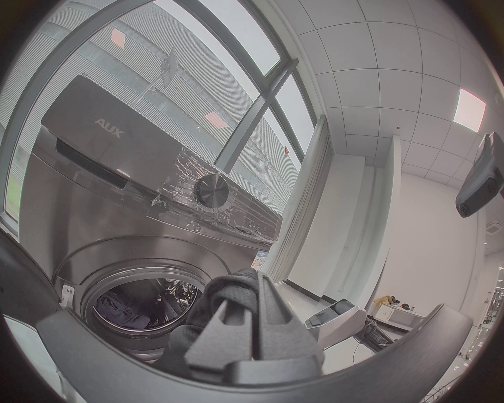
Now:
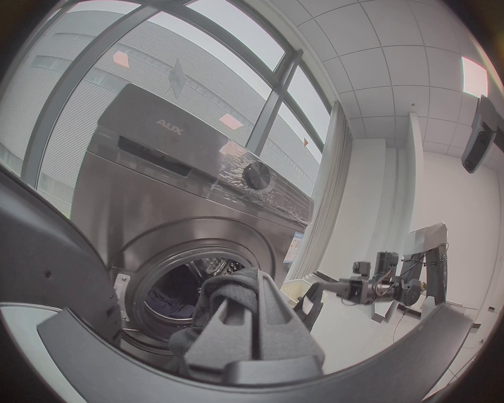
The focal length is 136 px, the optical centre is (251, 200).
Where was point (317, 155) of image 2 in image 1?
[297, 165]
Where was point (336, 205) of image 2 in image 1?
[310, 216]
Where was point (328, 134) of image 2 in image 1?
[310, 146]
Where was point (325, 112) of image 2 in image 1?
[310, 125]
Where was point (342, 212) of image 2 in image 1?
[315, 223]
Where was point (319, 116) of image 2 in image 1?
[303, 127]
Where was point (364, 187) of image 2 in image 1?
[339, 200]
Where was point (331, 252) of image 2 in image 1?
[302, 261]
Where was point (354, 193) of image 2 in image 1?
[329, 206]
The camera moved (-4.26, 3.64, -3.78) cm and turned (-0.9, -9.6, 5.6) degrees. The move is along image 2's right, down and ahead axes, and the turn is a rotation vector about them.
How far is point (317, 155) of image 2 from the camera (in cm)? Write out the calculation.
In image 1: (297, 165)
Lens distortion: too large to triangulate
Estimated depth ≈ 191.1 cm
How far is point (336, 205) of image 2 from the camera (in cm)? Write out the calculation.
In image 1: (310, 216)
Lens distortion: too large to triangulate
Estimated depth ≈ 211.1 cm
